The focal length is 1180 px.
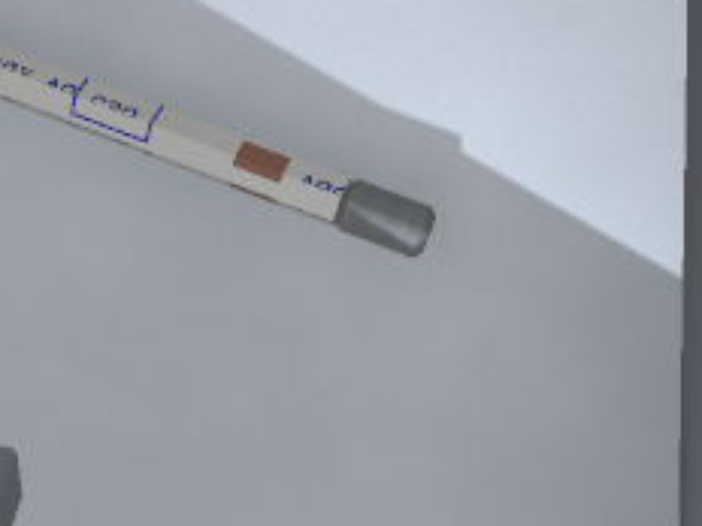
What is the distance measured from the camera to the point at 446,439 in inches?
7.39

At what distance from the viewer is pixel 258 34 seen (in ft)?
0.568

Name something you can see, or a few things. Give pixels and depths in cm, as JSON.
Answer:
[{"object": "pencil", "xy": [46, 89], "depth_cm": 17.5}]

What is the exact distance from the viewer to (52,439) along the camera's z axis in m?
0.205

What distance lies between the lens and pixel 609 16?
16.2cm

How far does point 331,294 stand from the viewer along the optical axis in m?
0.184

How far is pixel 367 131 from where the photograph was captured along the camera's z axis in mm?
174

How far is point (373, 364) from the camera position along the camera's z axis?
0.186 metres

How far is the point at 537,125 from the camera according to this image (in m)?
0.169
